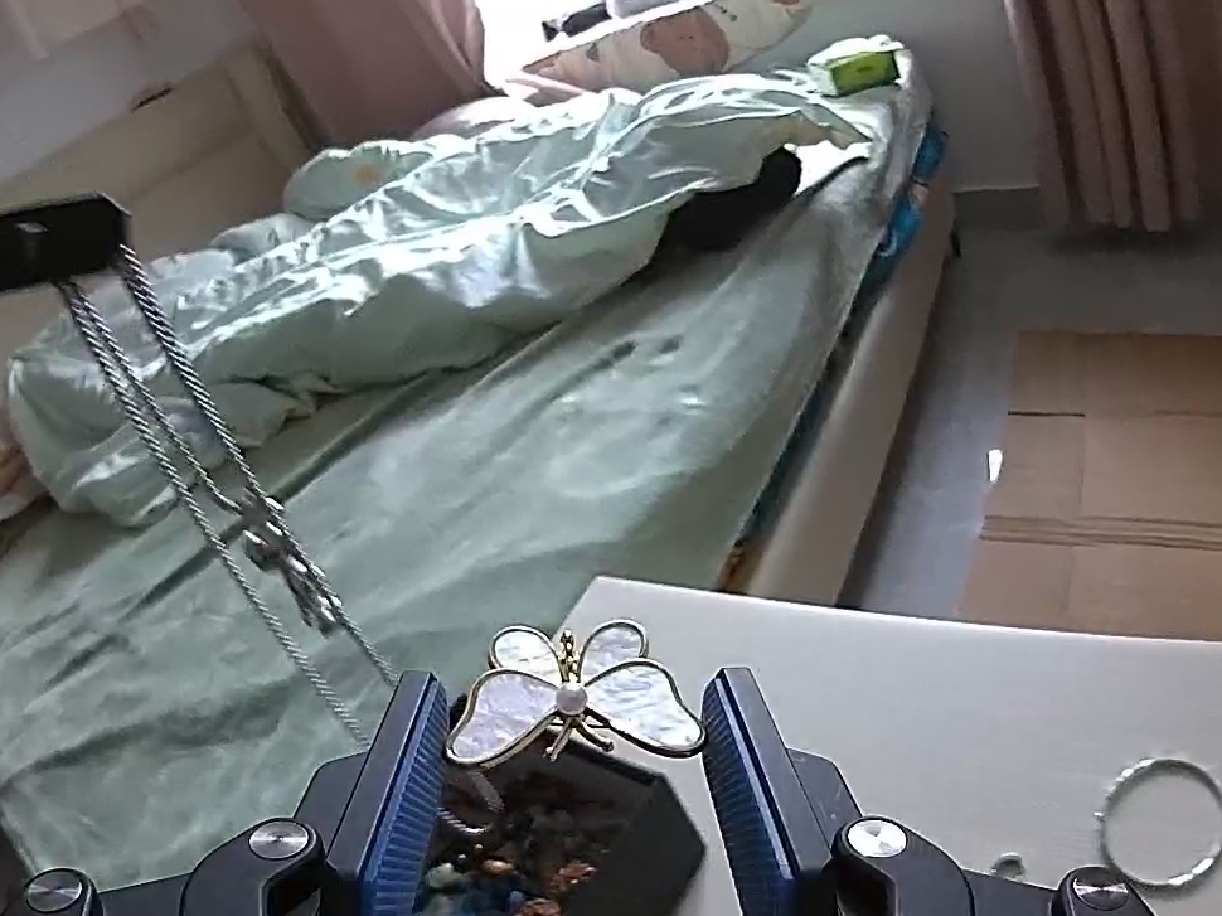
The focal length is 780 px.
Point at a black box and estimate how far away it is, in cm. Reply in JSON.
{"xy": [653, 859], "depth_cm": 24.6}
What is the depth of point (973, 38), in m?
1.220
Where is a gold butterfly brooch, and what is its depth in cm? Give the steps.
Position in the image: (596, 688)
Opposite edges: (468, 698), (675, 686)
Size in pixels = √((675 − 468)² + (698 − 686)²) = 207 px
Real size ≈ 3.5 cm
Depth = focal length × real size / size in pixels = 780 × 3.5 / 207 = 13.2 cm
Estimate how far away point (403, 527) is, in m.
0.567
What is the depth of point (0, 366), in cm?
168.4
